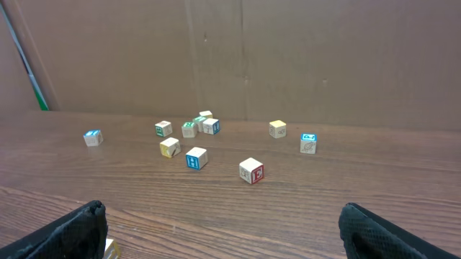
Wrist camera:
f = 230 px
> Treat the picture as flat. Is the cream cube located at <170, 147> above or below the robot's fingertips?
The cream cube located at <170, 147> appears above the robot's fingertips in the picture.
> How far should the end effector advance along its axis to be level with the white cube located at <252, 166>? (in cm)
26.5cm along the approach axis.
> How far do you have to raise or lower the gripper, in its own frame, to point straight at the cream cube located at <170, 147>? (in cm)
For the arm to point straight at the cream cube located at <170, 147>, its up/down shift in the gripper's frame is 17.0cm down.
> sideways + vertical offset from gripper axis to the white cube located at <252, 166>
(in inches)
Move the gripper 1.5in to the right and 6.0in down.
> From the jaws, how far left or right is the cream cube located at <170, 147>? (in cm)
Best guess: 12.6cm to the left.
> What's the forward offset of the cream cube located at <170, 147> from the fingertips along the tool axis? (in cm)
The cream cube located at <170, 147>: 36.2cm.
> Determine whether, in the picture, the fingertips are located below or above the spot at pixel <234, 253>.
In the picture, the fingertips are above the spot at pixel <234, 253>.
